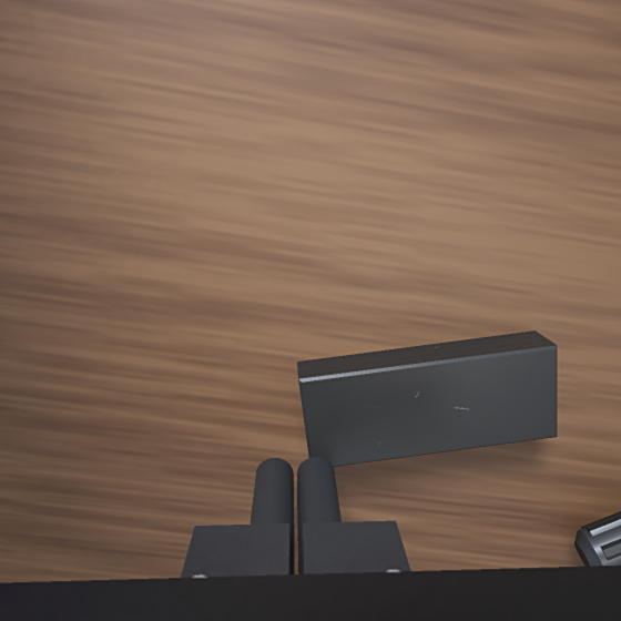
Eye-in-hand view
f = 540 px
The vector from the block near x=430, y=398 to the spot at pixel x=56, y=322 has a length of 0.114 m.
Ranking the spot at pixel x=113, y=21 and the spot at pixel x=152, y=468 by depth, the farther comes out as the spot at pixel x=152, y=468.
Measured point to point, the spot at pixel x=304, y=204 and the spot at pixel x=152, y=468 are 0.098 m apart.
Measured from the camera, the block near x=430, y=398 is 0.157 m away.
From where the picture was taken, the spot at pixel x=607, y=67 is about 0.150 m away.
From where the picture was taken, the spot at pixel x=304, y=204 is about 0.156 m away.
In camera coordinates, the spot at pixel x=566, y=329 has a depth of 0.170 m.
